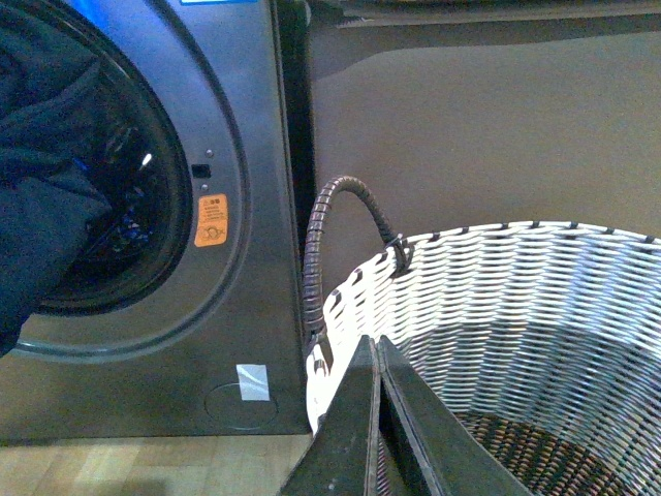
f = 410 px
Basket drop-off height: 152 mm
The white woven basket at column 496, row 290: less than 580 mm from camera? Return JSON. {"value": true}
Could you check if the spot at column 380, row 140 is closer to the camera than 740 mm? Return JSON. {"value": true}
what is distance of the spot at column 355, row 26 to the camera
Give it in mm. Return JSON. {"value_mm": 365}
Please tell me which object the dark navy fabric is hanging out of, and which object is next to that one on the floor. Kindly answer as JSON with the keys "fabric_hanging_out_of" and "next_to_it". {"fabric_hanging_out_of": "front-loading laundry machine", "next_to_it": "white woven basket"}
Please report the distance between the lens and the washing machine at column 249, row 207. Give it in mm. Return JSON. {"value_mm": 439}
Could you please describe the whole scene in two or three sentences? A grey front-loading laundry machine stands on the left, with dark navy fabric hanging out of its round opening. To the right, a white woven basket with a grey wrapped handle sits on a light floor in front of a plain grey surface. A dark, pointed gripper reaches in from the bottom of the view.
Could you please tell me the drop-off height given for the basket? 152 mm
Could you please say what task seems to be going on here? Loading or unloading laundry
